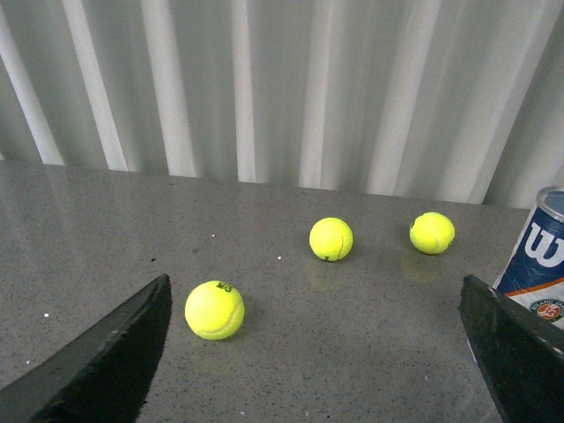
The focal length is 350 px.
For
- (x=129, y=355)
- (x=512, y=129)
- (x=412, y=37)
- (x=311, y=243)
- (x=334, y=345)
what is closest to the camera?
(x=129, y=355)

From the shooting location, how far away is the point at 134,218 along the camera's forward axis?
0.616 meters

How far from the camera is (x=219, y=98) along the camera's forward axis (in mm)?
686

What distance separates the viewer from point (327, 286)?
19.55 inches

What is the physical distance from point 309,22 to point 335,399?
558 millimetres

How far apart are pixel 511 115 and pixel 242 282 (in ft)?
1.836

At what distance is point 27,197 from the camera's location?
659 mm

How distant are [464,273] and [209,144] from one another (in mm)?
540

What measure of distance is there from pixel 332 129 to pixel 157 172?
1.341 ft

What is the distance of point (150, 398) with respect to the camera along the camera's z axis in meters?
0.346

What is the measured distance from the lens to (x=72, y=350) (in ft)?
0.226

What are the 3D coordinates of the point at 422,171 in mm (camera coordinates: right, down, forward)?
(291, -94, 725)

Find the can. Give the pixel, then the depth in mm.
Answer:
(539, 255), 307 mm

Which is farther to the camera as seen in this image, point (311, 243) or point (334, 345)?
point (311, 243)

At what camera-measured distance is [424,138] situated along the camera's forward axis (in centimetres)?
68.3

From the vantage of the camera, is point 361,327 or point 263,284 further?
point 263,284

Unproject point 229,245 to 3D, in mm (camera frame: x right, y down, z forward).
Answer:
(-83, 46, 565)

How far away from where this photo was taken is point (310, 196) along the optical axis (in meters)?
0.725
